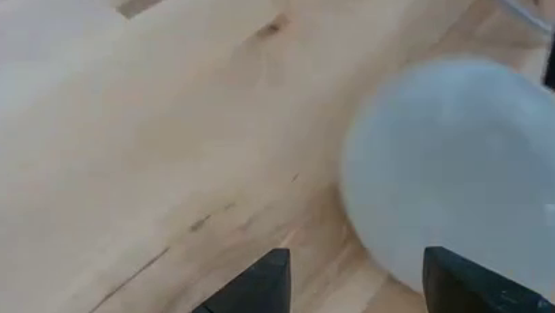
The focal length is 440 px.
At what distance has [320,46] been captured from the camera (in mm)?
258

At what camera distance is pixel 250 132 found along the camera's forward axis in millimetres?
221

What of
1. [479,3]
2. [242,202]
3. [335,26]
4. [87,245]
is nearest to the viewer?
[87,245]

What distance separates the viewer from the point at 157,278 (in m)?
0.179

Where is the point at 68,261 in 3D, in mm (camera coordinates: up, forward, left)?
(-41, 176, 81)

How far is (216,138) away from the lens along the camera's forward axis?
0.709 feet

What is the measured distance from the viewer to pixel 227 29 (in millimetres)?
250

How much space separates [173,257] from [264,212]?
0.044m

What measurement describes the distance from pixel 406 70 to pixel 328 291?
0.144 meters

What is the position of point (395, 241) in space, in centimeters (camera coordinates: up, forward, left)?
(-4.1, 20.4, -5.6)

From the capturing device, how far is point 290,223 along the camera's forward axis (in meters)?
0.202

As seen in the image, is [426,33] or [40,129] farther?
[426,33]

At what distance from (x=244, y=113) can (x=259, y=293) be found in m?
0.156

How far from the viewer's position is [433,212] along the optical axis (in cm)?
21.3

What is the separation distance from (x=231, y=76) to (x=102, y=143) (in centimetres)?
7.2

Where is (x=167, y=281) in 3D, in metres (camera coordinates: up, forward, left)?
(-0.051, 0.180, 0.044)

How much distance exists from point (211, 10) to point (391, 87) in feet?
0.357

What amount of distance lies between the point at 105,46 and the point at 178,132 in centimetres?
5.9

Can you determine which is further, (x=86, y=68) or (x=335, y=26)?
(x=335, y=26)

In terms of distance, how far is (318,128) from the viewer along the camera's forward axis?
0.230m

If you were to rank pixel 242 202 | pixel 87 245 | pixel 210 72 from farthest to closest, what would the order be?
1. pixel 210 72
2. pixel 242 202
3. pixel 87 245

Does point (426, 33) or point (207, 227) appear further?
point (426, 33)

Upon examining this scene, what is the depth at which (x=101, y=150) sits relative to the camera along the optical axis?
201 millimetres
